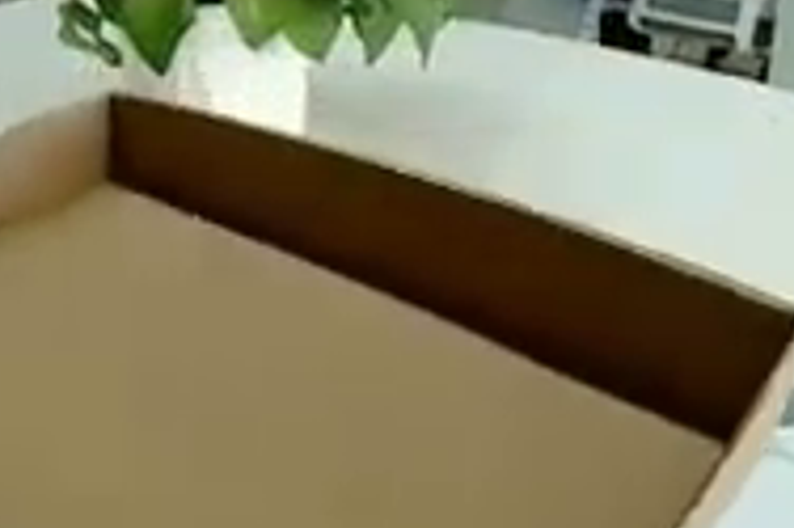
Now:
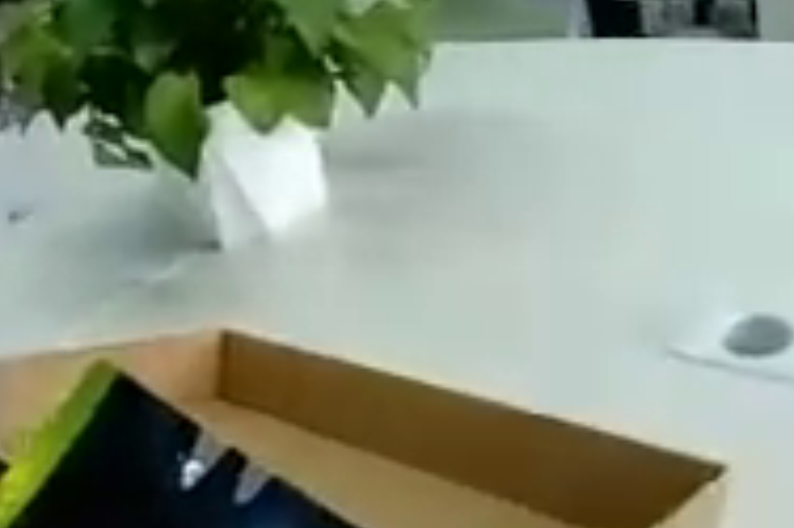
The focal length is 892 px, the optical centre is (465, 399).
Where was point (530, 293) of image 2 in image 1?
hidden
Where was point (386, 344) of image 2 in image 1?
hidden
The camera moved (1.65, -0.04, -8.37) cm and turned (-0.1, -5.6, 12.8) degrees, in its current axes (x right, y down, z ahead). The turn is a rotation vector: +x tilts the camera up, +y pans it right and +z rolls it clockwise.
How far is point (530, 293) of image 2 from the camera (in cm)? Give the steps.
In image 1: hidden, so can't triangulate
Estimated depth ≈ 56.1 cm
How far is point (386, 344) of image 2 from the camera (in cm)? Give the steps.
In image 1: hidden, so can't triangulate
Estimated depth ≈ 54.6 cm
